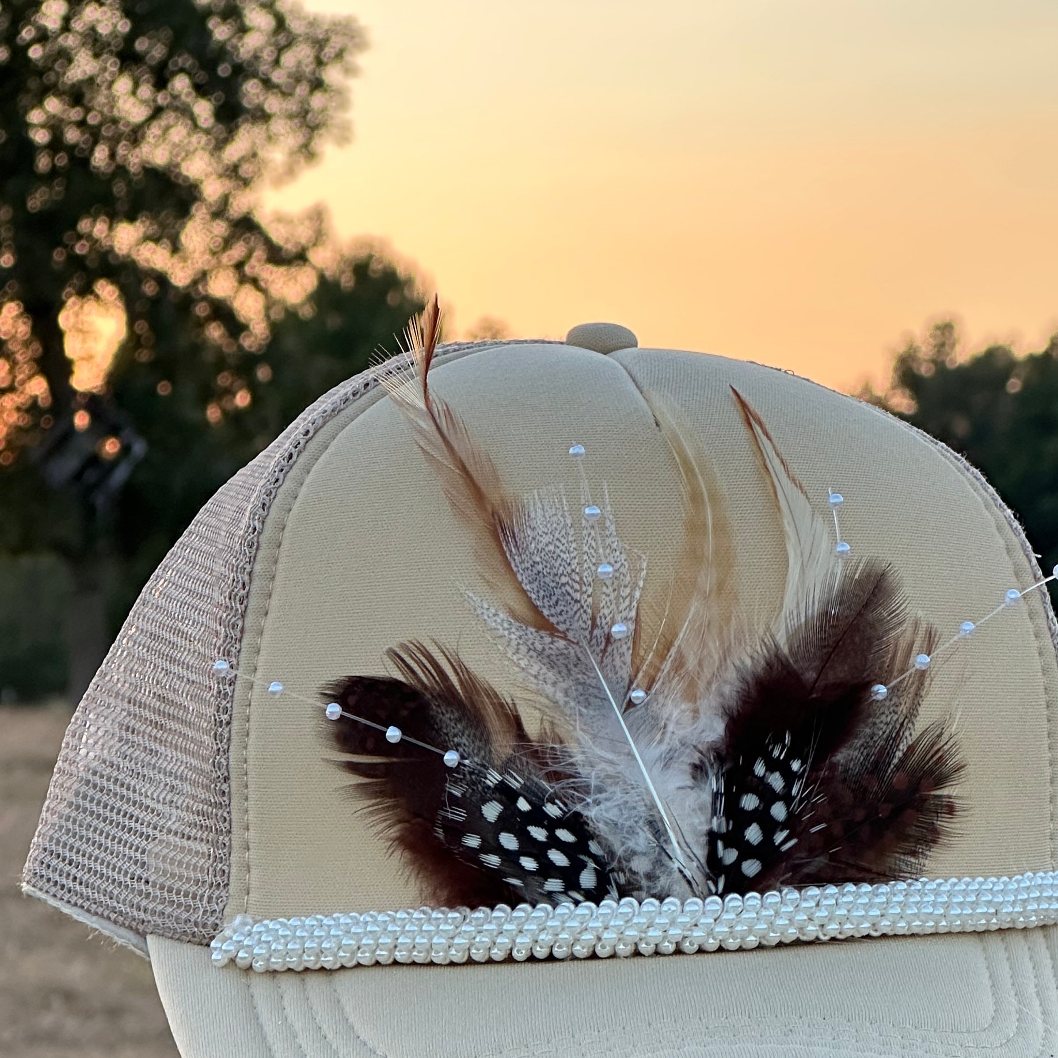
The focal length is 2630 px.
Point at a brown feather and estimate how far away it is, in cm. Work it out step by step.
Location: (831, 749)
Opposite edges: (790, 883), (883, 566)
Span in the image = √((883 - 790)² + (883 - 566)²) = 330 px
True span ≈ 6.0 cm
Depth = focal length · true span / span in the image = 2630 · 6.0 / 330 = 47.8 cm
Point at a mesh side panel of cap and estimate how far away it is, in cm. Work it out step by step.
Location: (163, 728)
Opposite edges: (101, 925), (349, 381)
Span in the image = √((349 - 101)² + (925 - 381)²) = 598 px
True span ≈ 11.3 cm
Depth = focal length · true span / span in the image = 2630 · 11.3 / 598 = 49.7 cm
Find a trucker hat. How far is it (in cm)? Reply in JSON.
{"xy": [603, 769], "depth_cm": 47.3}
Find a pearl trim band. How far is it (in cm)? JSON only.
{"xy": [653, 923], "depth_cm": 45.7}
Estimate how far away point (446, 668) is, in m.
0.48
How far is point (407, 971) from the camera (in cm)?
46.4
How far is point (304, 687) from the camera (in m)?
0.48
